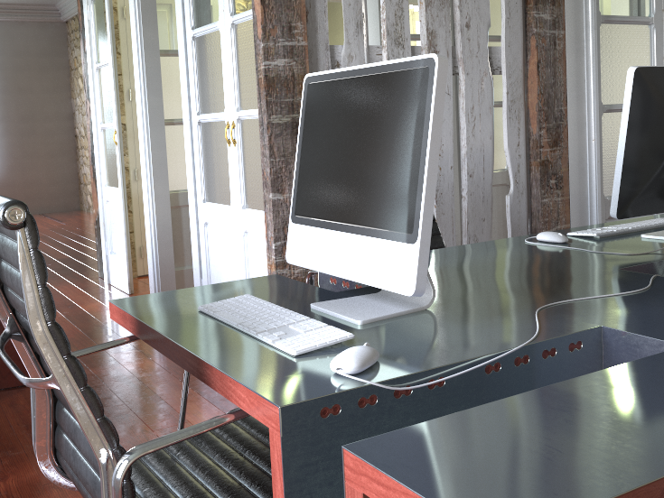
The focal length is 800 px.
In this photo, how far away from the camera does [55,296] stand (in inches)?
223

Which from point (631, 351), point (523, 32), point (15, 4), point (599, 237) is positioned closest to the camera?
point (631, 351)

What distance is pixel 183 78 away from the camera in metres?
4.14

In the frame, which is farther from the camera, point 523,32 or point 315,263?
point 523,32

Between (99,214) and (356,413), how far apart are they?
5172 mm

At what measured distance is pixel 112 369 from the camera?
3854 millimetres

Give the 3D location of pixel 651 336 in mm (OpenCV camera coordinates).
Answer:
(524, 142, 1313)

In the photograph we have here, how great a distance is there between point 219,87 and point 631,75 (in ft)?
7.29

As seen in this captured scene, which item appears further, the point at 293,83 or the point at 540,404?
the point at 293,83

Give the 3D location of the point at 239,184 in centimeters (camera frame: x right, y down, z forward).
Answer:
(-43, -30, 370)

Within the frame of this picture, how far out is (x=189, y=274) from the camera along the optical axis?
5183mm

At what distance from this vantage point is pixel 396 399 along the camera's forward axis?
1.18 meters

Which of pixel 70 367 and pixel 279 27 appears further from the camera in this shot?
pixel 279 27

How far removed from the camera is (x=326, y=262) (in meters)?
1.61

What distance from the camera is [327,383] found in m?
1.17

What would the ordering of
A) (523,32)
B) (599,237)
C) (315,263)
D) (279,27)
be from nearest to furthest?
(315,263)
(599,237)
(279,27)
(523,32)

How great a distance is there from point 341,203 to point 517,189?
2.01 m

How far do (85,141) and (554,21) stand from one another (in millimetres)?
9141

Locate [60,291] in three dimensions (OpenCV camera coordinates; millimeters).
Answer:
(-1940, 303, 5810)

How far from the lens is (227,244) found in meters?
3.95

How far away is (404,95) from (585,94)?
93.1 inches

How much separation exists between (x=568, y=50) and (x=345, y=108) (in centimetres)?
219

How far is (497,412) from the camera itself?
1021 millimetres
